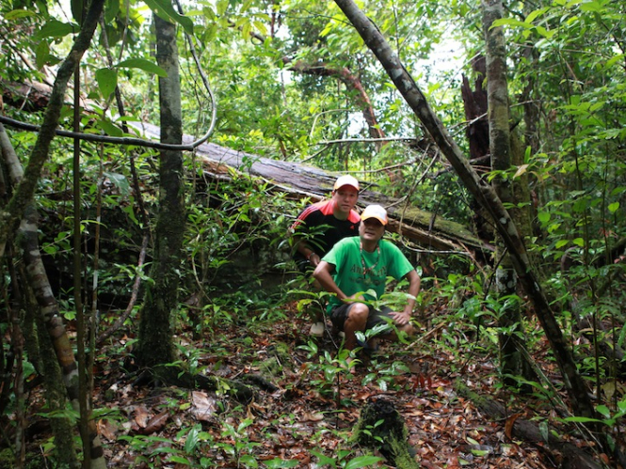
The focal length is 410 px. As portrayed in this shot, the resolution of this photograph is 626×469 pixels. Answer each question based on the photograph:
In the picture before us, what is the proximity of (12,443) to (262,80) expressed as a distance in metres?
8.06

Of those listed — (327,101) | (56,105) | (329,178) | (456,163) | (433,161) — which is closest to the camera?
(56,105)

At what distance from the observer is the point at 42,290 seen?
130 centimetres

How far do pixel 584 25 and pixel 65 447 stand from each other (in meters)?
3.90

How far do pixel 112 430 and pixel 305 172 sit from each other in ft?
14.8

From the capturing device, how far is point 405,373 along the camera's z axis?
3.58 metres

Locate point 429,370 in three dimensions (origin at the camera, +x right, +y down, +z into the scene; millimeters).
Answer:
(1028, 1202, 3607)

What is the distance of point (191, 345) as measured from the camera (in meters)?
3.50

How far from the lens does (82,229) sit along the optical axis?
2819 millimetres

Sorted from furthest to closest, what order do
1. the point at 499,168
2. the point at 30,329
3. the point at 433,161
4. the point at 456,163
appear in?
the point at 433,161 > the point at 499,168 > the point at 456,163 > the point at 30,329

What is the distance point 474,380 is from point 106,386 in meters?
2.79

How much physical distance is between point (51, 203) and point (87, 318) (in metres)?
0.76

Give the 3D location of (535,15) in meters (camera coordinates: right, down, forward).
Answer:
(1.27, -1.25, 2.34)

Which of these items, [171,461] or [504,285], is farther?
[504,285]

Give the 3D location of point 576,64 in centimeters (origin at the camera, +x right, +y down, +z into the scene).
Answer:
(306, -198, 477)

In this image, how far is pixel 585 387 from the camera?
6.88ft

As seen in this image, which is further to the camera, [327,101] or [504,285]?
[327,101]

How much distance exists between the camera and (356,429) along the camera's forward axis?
7.95 ft

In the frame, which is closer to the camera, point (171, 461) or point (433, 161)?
point (171, 461)

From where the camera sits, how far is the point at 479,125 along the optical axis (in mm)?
5594

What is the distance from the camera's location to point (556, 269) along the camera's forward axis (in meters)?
5.68

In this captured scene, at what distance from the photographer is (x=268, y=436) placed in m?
2.48

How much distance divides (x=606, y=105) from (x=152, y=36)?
4.82 meters
